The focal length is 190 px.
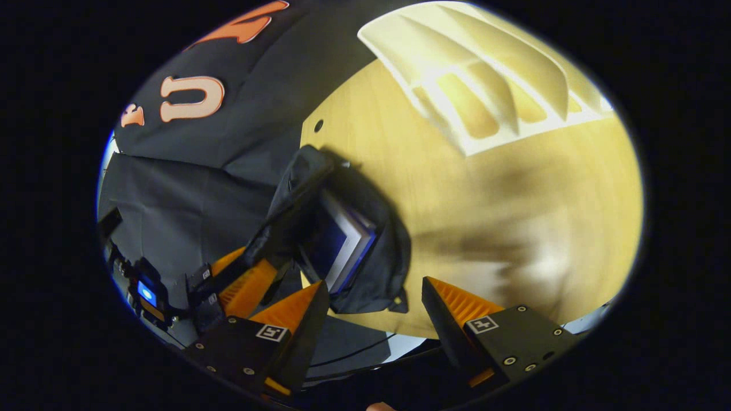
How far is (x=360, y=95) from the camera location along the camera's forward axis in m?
0.379

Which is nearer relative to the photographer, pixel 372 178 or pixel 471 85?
pixel 471 85

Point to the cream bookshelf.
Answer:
(486, 85)

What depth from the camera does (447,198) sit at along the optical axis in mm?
228

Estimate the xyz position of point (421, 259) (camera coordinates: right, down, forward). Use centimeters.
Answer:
(8.1, 8.8, 24.8)

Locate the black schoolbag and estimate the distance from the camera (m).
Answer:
(381, 229), 0.255 m

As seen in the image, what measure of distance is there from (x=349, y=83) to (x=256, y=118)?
342 millimetres

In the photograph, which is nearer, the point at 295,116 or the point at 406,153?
the point at 406,153

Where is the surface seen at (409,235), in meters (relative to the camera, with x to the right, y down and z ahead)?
(0.066, 0.051, 0.265)

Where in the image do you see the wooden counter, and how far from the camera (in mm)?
[514, 188], 163 mm

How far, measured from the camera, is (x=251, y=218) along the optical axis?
63.9 centimetres

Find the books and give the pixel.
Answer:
(348, 243)

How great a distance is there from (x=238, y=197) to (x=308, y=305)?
735 mm

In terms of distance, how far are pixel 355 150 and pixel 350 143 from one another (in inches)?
1.21

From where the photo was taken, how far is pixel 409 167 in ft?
0.900

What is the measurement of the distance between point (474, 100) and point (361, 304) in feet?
1.357

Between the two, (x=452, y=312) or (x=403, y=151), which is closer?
(x=452, y=312)

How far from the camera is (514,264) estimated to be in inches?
6.05

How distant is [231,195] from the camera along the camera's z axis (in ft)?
2.037

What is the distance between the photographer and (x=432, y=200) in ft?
0.802

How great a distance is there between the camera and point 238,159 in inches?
26.69
